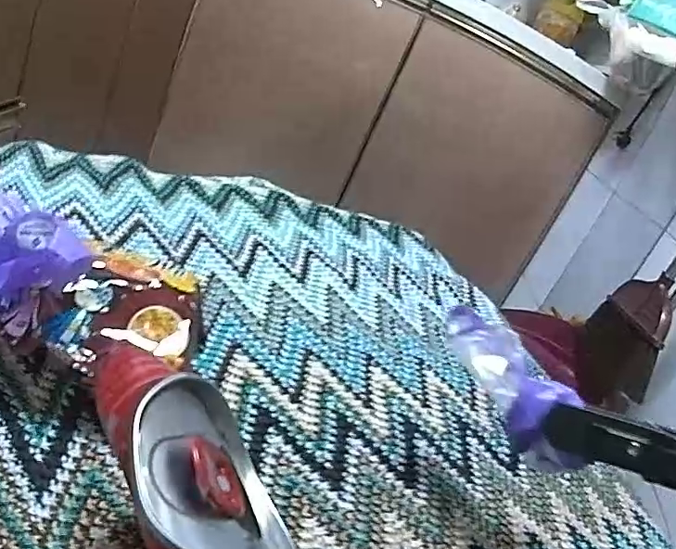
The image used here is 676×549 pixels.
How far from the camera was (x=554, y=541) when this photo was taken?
10.60 inches

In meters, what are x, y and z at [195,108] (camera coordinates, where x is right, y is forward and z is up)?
(-0.300, 1.218, 0.383)

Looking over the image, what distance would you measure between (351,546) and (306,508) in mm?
25

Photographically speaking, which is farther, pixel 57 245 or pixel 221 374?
pixel 221 374

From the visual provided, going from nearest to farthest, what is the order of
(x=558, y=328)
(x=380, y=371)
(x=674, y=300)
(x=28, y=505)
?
(x=28, y=505), (x=380, y=371), (x=674, y=300), (x=558, y=328)

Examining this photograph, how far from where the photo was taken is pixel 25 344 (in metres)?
0.20

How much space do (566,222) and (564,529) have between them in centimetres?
101.8

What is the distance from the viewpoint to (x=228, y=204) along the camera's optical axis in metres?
0.43

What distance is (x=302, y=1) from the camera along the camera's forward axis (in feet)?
3.63

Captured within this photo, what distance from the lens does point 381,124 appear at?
3.948 feet

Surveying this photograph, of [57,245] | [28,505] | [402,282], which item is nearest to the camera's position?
[28,505]

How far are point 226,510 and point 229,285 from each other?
0.24m

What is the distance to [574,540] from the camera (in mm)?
279

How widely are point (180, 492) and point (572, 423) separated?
6.25 inches

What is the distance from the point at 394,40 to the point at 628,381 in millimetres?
786

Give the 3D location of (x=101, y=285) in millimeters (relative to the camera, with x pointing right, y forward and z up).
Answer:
(-95, 217, -1)

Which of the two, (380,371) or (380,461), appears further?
(380,371)

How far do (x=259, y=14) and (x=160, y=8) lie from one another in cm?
23.2

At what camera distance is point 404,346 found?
1.208 feet

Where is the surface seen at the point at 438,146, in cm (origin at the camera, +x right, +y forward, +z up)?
(21.9, 121.0, 28.5)

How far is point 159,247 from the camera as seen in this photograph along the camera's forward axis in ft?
1.13

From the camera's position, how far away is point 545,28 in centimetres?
143.4

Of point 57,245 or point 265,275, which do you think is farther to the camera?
point 265,275
